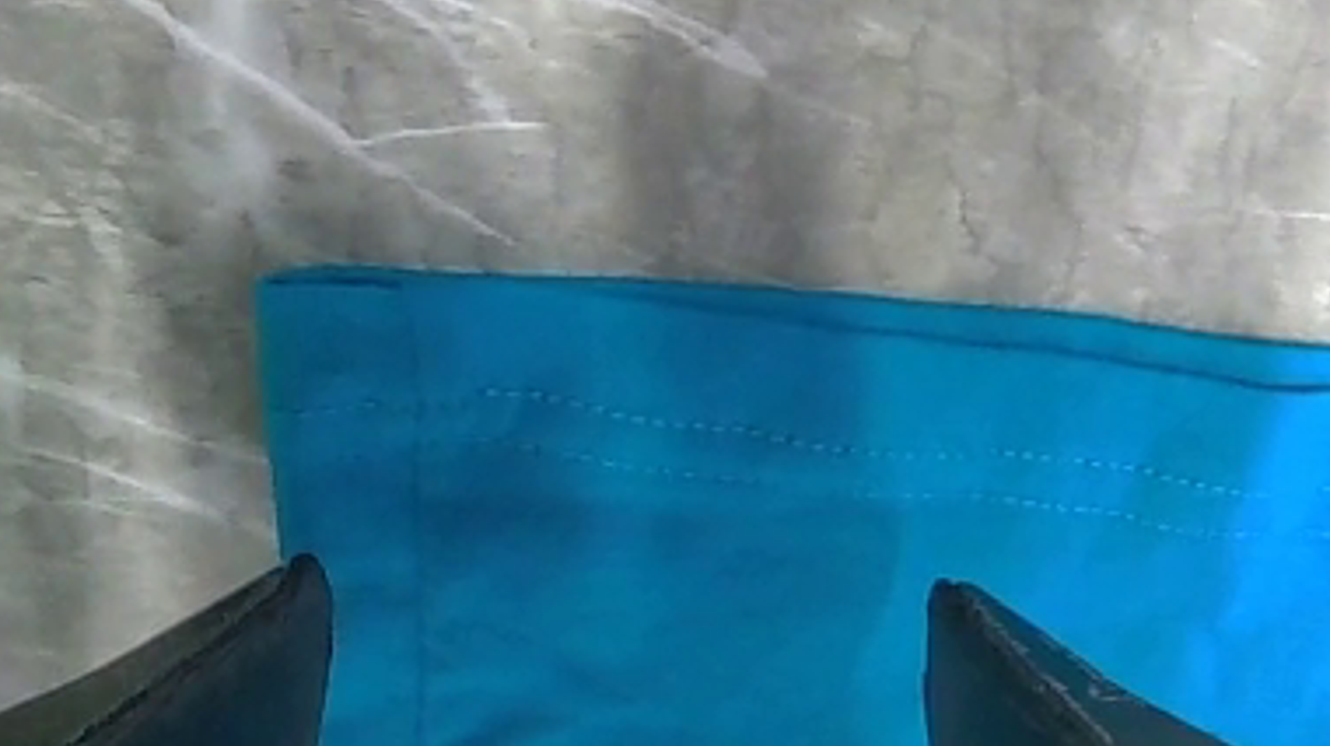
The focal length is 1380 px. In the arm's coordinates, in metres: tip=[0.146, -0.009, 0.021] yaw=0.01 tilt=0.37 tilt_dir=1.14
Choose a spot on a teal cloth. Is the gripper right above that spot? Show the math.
Teal cloth: at (631, 527)
Where the gripper would land: (605, 510)
Gap right in the picture ≈ 0.003 m
Gap up in the picture ≈ -0.002 m
Picture right, in the arm's axes = (cos(yaw), sin(yaw)) = (cos(0.01), sin(0.01)) = (1.000, 0.010)
Picture up, in the arm's axes = (-sin(yaw), cos(yaw)) = (-0.010, 1.000)
Move = gap right × picture right + gap up × picture up = 0.003 × (1.000, 0.010) + (-0.002) × (-0.010, 1.000) = (0.003, -0.002) m
Target = tip + move = (0.146, -0.009) + (0.003, -0.002) = (0.149, -0.011) m
Length of the move = √(0.003² + (-0.002)²) = 0.004 m
Lined up (within 0.02 m)? 0.004 < 0.02, so yes
